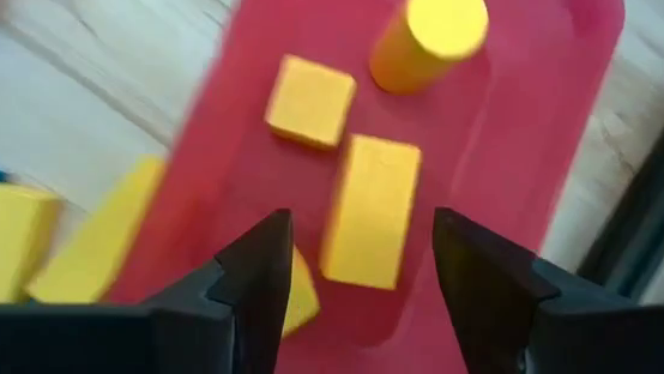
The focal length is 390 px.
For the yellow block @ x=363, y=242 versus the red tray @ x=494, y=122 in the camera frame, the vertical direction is down.
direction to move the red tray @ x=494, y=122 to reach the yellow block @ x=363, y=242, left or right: left
